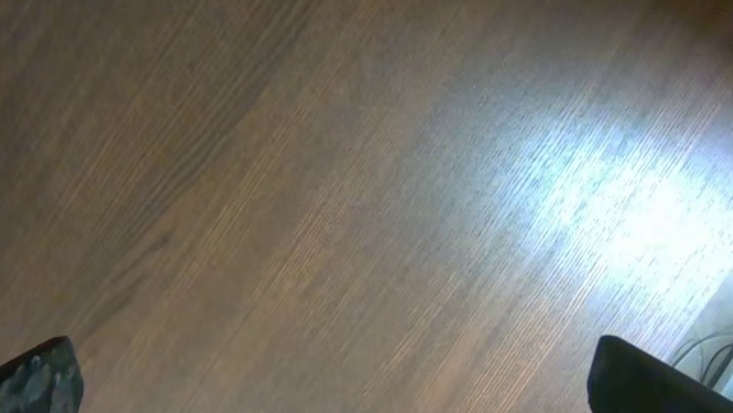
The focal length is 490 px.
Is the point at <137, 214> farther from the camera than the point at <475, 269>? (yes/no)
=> No
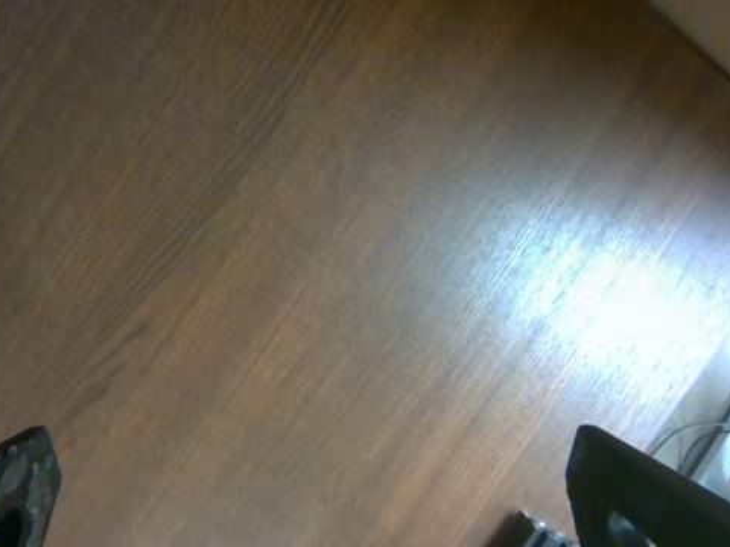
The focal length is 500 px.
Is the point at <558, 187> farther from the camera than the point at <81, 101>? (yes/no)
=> Yes
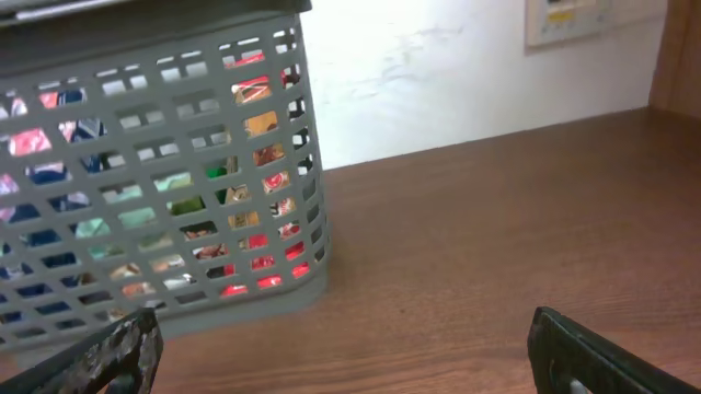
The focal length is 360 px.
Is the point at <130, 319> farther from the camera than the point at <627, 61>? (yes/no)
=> No
